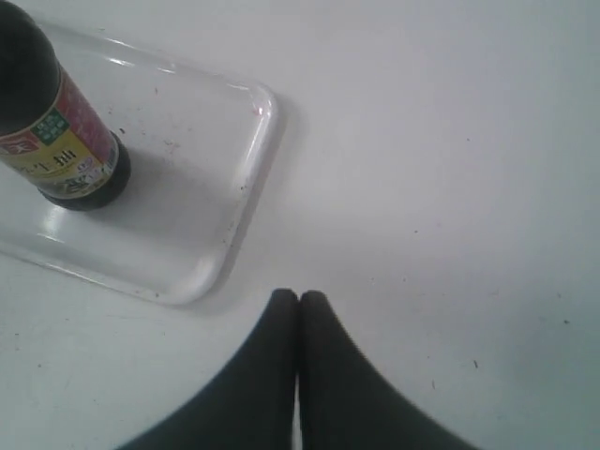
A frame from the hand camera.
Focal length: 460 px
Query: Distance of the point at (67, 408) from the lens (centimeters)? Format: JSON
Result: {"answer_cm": 31.3}
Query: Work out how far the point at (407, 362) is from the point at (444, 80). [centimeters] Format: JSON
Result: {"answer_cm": 24.0}
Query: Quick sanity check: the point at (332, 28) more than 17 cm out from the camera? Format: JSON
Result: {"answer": true}
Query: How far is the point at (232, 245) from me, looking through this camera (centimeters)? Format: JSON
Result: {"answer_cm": 35.3}
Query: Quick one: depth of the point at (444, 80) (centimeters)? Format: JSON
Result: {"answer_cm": 40.8}
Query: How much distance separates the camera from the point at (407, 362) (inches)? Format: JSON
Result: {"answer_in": 13.0}
